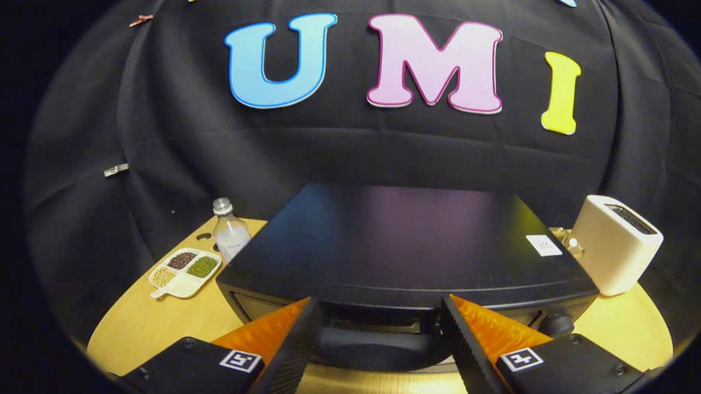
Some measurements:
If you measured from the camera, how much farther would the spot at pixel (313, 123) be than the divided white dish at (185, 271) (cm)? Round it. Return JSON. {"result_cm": 23}
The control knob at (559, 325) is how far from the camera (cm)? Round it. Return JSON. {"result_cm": 12}
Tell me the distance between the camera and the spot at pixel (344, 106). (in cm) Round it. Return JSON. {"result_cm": 61}
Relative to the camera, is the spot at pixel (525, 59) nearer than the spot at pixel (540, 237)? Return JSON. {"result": false}
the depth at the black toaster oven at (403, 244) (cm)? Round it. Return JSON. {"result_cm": 22}
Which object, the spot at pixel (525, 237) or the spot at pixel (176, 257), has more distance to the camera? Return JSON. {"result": "spot at pixel (176, 257)"}
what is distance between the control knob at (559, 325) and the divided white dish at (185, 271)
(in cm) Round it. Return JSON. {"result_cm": 59}
